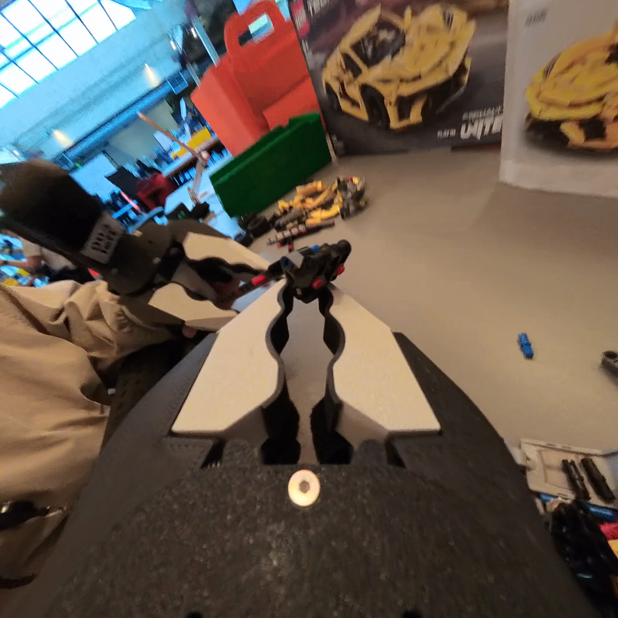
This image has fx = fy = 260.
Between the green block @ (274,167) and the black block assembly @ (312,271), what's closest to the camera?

The black block assembly.

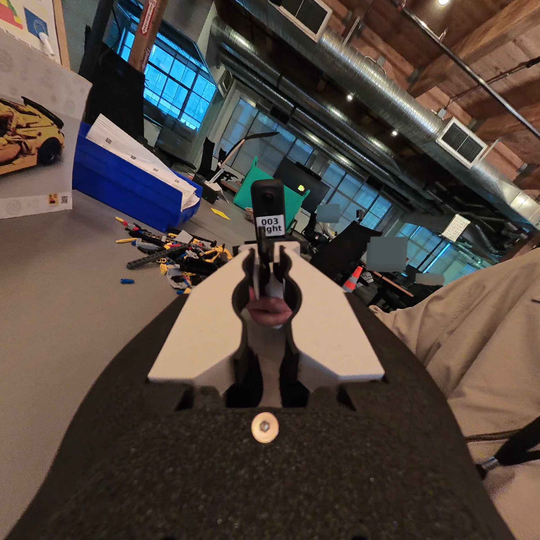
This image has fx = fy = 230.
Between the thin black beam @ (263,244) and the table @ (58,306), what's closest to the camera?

The thin black beam.

